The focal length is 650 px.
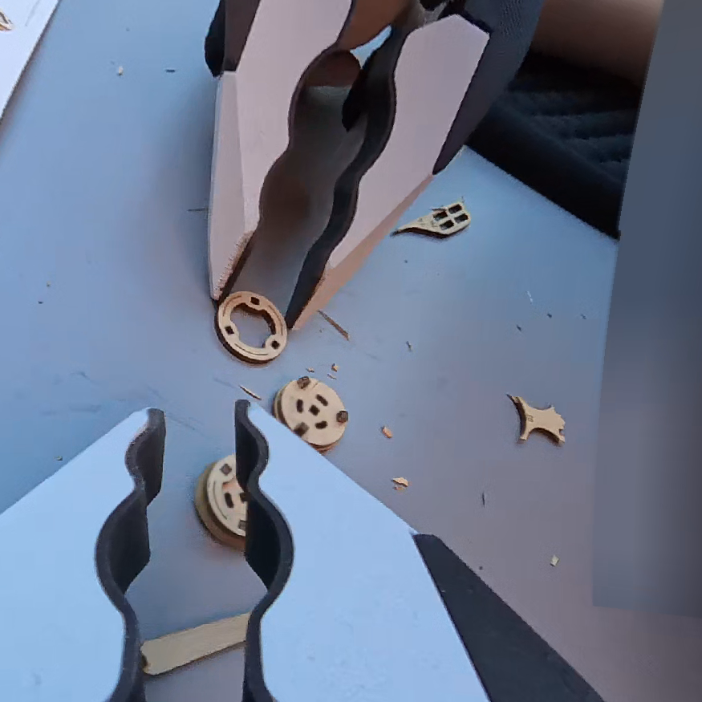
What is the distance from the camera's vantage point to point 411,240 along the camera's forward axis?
29.6cm

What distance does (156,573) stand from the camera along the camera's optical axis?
16.1cm

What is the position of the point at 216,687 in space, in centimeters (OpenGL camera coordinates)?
(-3.5, -8.9, -15.4)

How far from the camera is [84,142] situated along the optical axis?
0.223 meters

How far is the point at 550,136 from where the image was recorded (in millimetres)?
358

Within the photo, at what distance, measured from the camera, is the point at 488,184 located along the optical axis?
0.349m

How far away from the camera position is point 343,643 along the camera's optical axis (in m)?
0.074

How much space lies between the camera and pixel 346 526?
0.315ft

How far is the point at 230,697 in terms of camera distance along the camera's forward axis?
0.510 ft

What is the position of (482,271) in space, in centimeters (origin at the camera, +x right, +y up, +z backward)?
(5.2, 3.0, -31.3)

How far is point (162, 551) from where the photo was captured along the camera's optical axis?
165 millimetres
